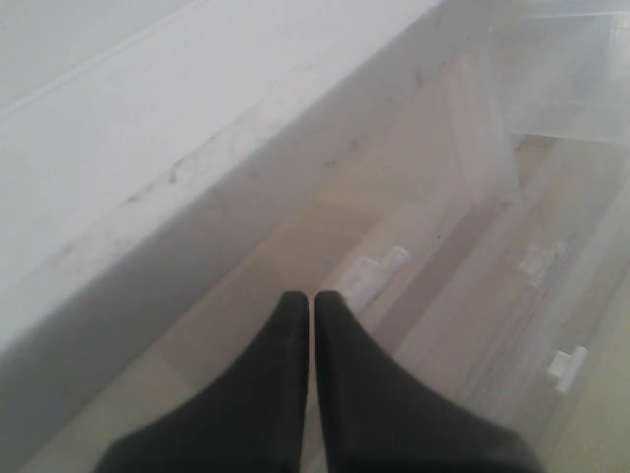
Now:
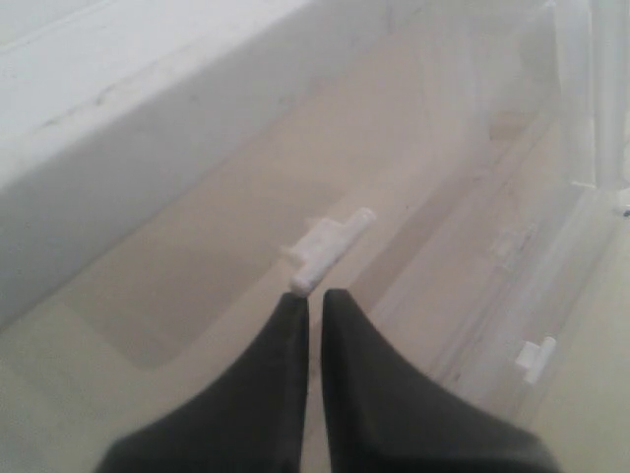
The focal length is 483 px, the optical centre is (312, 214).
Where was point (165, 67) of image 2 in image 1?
[226, 144]
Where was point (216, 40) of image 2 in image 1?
[267, 116]
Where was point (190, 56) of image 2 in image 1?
[246, 133]
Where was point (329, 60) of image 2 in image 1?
[366, 123]
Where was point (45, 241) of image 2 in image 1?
[140, 309]
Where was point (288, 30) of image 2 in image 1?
[330, 103]
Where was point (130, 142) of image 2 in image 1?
[203, 219]
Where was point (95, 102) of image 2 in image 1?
[170, 181]
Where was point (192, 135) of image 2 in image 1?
[252, 206]
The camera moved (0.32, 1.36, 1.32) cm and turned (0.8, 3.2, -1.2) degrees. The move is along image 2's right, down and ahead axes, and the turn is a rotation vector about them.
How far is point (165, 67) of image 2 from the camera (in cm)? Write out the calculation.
Match in image 1: (226, 144)
Lens distortion: small
With the camera's turn undone = (226, 144) rotated by (-0.8, -3.2, 1.2) degrees = (199, 148)
Parallax in y = 148 - 67 = 81 px
Pixels from centre = 148 - 214 = -66 px
Depth = (focal length * move down - pixels from centre * move ahead) / parallax = (483 * 1.36 - (-66) * 1.32) / 81 = (656.88 - (-87.12)) / 81 = 744 / 81 = 9.2 cm
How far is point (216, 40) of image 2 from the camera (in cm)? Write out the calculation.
Match in image 1: (267, 116)
Lens distortion: small
With the camera's turn undone = (267, 116) rotated by (-0.8, -3.2, 1.2) degrees = (242, 121)
Parallax in y = 121 - 40 = 81 px
Pixels from centre = 121 - 214 = -93 px
Depth = (focal length * move down - pixels from centre * move ahead) / parallax = (483 * 1.36 - (-93) * 1.32) / 81 = (656.88 - (-122.76)) / 81 = 779.64 / 81 = 9.6 cm
